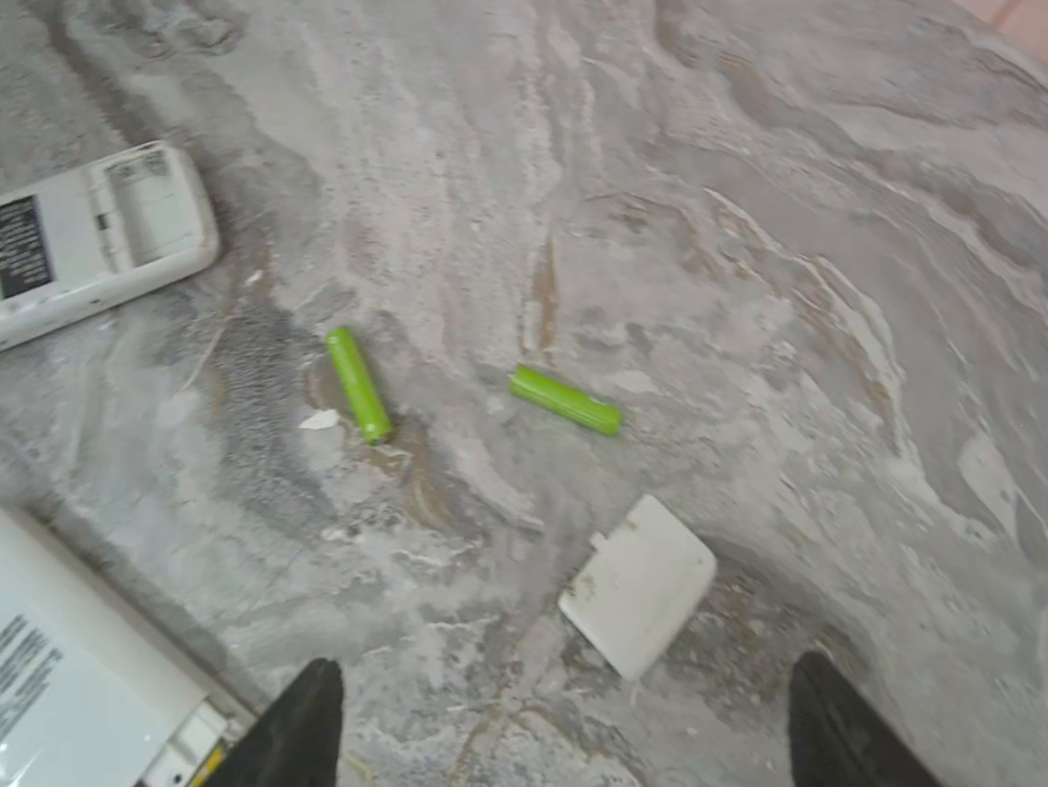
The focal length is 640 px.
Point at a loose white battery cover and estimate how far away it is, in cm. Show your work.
Location: (639, 584)
Endpoints: (587, 640), (690, 531)
Span in pixels = sqrt((690 - 587)**2 + (640 - 531)**2) = 150 px
Actual span ~ 4.8 cm
Depth = focal length * actual span / span in pixels = 640 * 4.8 / 150 = 20.5 cm
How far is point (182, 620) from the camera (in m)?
0.205
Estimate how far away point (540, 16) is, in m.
0.319
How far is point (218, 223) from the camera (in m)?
0.259
